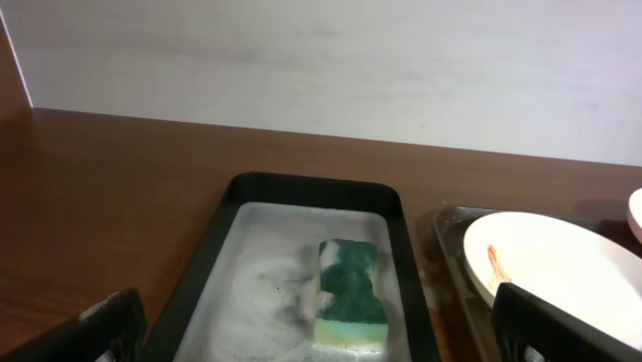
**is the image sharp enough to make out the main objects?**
Yes, it's a little soft but the main objects are easy to make out.

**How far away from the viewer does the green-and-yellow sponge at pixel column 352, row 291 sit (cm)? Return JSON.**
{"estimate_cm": 27.7}

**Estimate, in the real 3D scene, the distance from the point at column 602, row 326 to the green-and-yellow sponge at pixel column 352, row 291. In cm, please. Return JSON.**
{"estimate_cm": 22.6}

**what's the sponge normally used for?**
scrubbing and washing dishes

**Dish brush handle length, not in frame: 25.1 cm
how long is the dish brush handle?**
25.1 cm

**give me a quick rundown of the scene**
A black-rimmed tray with suds and a green sponge sits on a dark brown wooden surface. To its right is another dark tray holding a white plate with an orange-brown smear. There's a plain pale wall behind, and dark gripper fingers show at the bottom corners.

